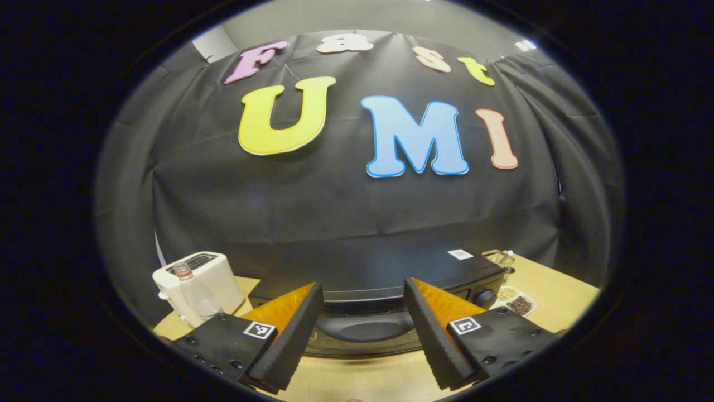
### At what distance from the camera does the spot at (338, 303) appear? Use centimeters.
Looks like 16.6 centimeters.

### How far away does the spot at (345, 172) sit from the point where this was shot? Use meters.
Depth: 0.512 meters.

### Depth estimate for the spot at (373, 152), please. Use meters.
It's roughly 0.512 meters from the lens.

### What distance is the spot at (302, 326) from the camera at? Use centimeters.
Roughly 8.2 centimeters from the viewpoint.

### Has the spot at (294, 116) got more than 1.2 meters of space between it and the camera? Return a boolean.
false

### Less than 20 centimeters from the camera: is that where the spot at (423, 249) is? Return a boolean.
false

